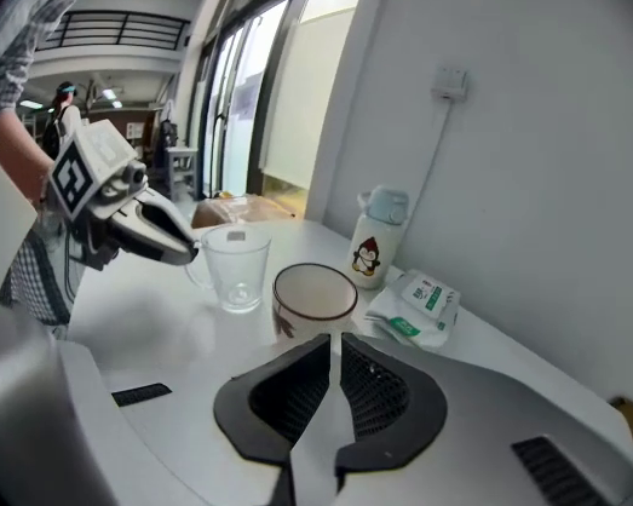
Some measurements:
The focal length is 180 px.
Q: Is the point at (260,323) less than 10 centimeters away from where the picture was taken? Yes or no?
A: No.
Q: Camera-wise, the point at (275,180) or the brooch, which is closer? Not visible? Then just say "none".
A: none
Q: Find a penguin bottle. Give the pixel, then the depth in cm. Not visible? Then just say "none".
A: (377,241), 28.2 centimeters
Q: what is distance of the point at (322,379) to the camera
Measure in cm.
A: 9.6 centimeters or so.
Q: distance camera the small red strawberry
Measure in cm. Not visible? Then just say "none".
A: none
